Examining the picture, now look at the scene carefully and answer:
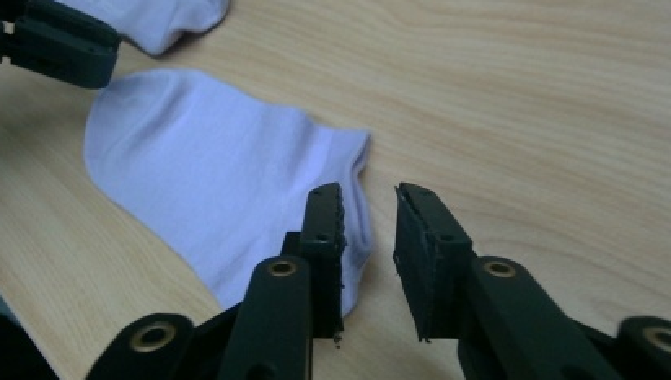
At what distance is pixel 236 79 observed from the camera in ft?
0.65

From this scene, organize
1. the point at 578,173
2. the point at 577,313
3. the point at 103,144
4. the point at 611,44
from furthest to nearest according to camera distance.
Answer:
1. the point at 103,144
2. the point at 611,44
3. the point at 578,173
4. the point at 577,313

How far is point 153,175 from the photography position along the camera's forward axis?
0.17m

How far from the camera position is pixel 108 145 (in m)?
0.19

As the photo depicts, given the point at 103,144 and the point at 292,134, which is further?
the point at 103,144

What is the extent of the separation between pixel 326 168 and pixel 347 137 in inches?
0.69

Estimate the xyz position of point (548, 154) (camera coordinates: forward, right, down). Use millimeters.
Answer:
(139, 85, -14)

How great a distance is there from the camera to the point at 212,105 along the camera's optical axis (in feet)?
0.62

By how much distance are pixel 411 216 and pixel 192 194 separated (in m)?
0.11

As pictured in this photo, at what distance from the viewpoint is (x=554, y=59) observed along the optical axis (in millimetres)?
159

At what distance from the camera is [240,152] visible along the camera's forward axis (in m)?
0.17

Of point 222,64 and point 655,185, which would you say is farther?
point 222,64

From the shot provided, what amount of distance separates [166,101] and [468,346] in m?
0.19

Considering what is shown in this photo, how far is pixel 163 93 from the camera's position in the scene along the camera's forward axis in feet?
0.64

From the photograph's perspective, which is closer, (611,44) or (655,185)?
(655,185)

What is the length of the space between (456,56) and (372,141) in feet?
0.20

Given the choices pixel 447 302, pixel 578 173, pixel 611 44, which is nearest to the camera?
pixel 447 302

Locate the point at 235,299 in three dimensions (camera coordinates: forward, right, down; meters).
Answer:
(0.131, -0.037, 0.040)

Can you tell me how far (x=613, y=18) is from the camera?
16.3cm

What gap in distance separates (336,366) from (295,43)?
0.17 metres

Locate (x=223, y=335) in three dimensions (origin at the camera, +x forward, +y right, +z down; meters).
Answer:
(0.064, -0.020, 0.026)

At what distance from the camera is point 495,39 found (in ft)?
0.56
